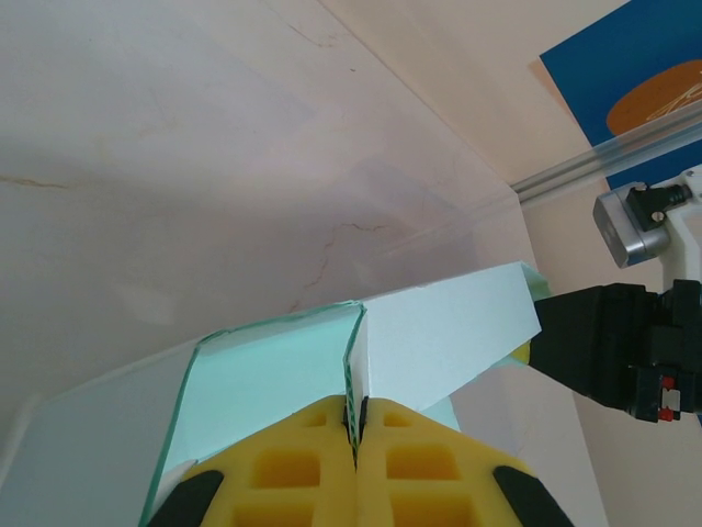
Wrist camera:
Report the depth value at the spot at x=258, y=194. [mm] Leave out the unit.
251
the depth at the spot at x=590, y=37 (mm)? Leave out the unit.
502
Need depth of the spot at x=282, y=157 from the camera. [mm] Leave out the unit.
280
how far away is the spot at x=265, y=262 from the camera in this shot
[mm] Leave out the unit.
238
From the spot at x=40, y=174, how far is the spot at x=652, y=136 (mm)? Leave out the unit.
785
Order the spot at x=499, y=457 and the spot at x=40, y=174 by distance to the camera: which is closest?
spot at x=499, y=457
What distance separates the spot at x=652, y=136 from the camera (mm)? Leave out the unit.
661
